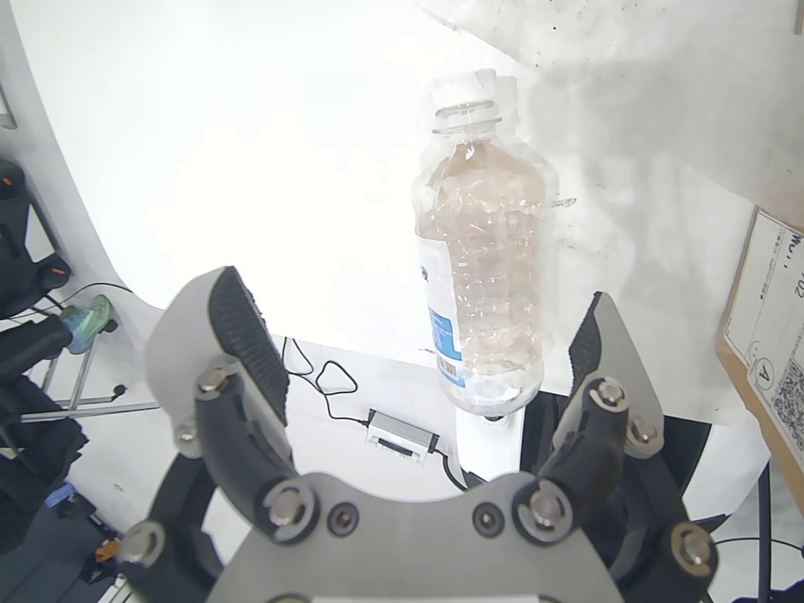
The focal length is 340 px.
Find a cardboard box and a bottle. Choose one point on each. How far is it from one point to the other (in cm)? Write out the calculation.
Cardboard box: pixel (784, 291), depth: about 15.0 cm
Bottle: pixel (478, 195), depth: about 15.3 cm
Difference in the image plane: about 15.3 cm
Depth difference = 15.3 - 15.0 = 0.3 cm
Straight-line distance = sqrt(difference in the image plane^2 + depth difference^2) = sqrt(15.3^2 + 0.3^2) = 15.3 cm
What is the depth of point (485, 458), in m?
0.74
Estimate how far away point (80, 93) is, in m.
0.25
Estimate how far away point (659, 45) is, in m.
0.15
